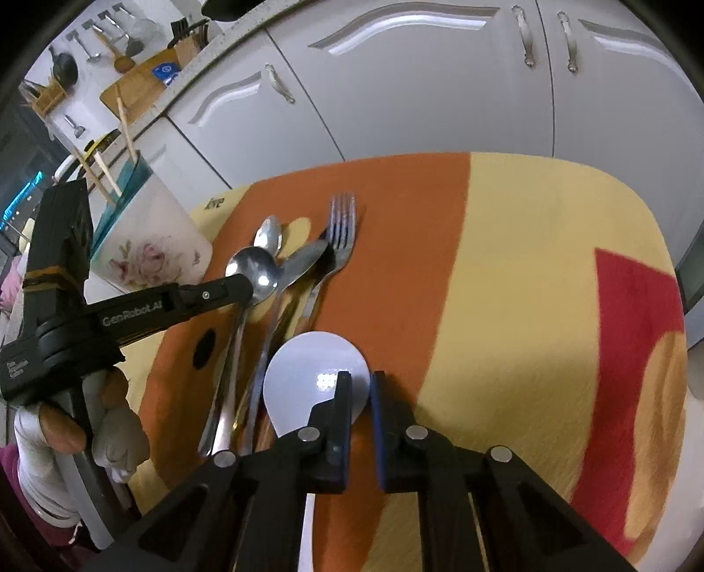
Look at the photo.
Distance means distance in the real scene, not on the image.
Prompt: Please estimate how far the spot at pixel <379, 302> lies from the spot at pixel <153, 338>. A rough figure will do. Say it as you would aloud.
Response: Twenty-six centimetres.

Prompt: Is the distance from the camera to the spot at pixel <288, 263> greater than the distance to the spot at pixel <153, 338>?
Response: No.

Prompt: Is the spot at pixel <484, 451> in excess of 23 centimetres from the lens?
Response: No.

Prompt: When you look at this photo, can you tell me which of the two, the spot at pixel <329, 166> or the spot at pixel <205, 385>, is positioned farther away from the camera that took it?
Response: The spot at pixel <329, 166>.

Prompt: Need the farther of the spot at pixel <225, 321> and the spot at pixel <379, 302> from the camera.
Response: The spot at pixel <225, 321>.

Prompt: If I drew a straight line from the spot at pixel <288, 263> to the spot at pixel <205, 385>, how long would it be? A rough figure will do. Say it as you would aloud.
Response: Eleven centimetres.

